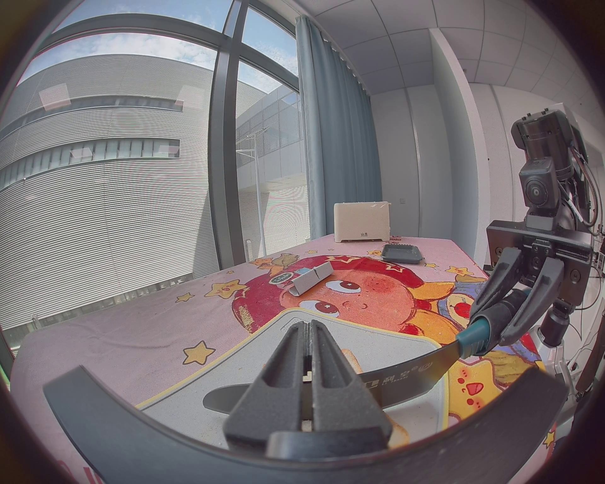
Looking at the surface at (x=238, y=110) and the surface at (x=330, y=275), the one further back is the surface at (x=238, y=110).
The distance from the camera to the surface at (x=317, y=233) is 109.5 cm.
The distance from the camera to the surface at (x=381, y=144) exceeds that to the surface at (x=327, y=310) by 207.7 cm.
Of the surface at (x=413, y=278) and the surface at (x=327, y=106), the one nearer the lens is the surface at (x=413, y=278).
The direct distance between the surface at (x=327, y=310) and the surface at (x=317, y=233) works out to 89.2 cm.
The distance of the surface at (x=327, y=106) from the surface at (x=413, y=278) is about 124.9 cm.
